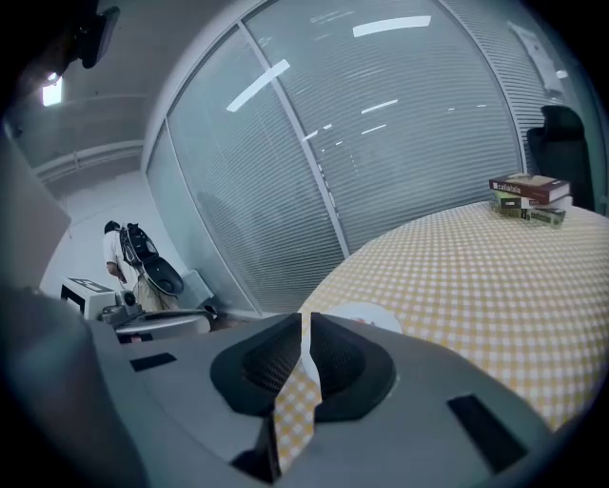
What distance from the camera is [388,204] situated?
1.963 ft

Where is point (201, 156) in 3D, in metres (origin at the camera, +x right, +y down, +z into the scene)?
(-0.789, -0.660, 0.846)

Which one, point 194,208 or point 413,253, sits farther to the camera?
point 194,208

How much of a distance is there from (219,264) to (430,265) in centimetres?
155.1

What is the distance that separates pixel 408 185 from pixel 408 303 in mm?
557

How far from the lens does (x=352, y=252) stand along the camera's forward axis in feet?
2.51

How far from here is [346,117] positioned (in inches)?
19.56

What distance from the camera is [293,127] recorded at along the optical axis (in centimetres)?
58.8

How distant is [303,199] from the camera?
29.16 inches

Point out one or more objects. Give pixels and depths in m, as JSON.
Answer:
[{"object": "plate", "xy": [367, 315], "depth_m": 0.216}]

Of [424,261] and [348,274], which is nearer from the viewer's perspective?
[424,261]

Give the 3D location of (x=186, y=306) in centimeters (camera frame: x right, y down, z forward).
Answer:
(-145.5, 75.8, 138.8)

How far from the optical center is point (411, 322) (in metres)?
0.17

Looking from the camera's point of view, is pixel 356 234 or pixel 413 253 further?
pixel 356 234

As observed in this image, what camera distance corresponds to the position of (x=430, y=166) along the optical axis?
45.7 cm

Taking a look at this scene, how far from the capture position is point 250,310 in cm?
147.2

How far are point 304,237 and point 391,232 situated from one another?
48.4cm

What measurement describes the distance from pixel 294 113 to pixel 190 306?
213.9 centimetres
